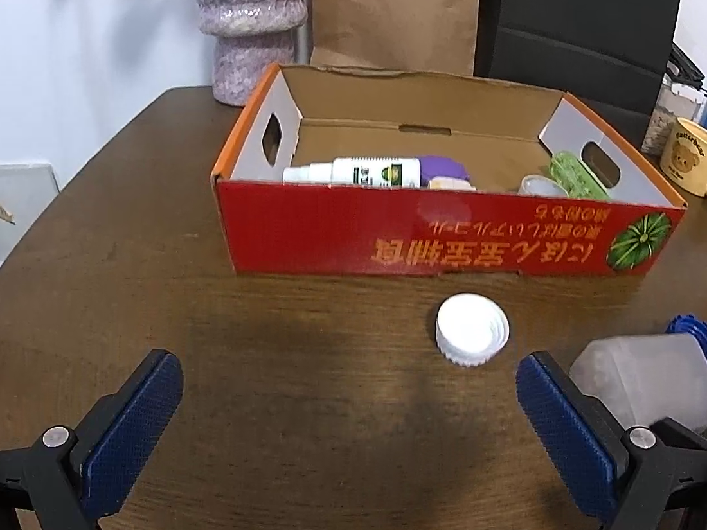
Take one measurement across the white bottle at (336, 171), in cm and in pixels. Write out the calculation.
True size ≈ 9.7 cm
Edges: (283, 171), (421, 173)
Size in pixels = √((421 - 283)² + (173 - 171)²) = 138 px
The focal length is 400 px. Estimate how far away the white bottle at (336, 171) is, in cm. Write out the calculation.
Distance = focal length × true size / size in pixels = 400 × 9.7 / 138 = 28.1 cm
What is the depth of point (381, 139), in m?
0.393
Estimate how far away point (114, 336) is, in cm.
19.8
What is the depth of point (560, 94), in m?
0.381
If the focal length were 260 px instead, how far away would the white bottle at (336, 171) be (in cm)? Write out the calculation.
Distance = focal length × true size / size in pixels = 260 × 9.7 / 138 = 18.3 cm
